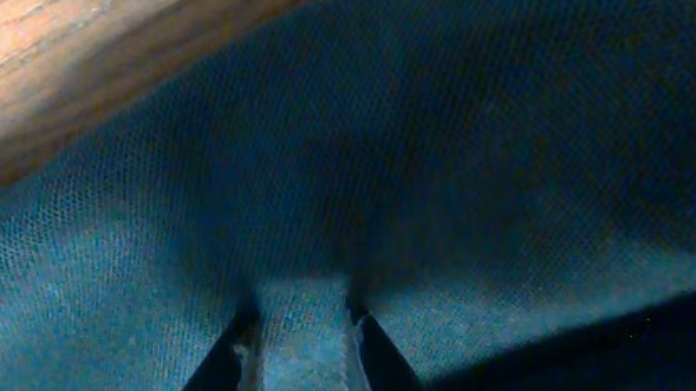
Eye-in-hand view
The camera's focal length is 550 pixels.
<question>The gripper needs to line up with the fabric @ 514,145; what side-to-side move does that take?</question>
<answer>Right: 3.5 cm.</answer>
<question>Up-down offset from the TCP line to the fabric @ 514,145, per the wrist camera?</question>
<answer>Up: 3.5 cm.</answer>
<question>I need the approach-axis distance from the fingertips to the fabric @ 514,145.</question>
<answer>Roughly 1.0 cm.</answer>
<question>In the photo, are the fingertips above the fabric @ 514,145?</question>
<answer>No.</answer>
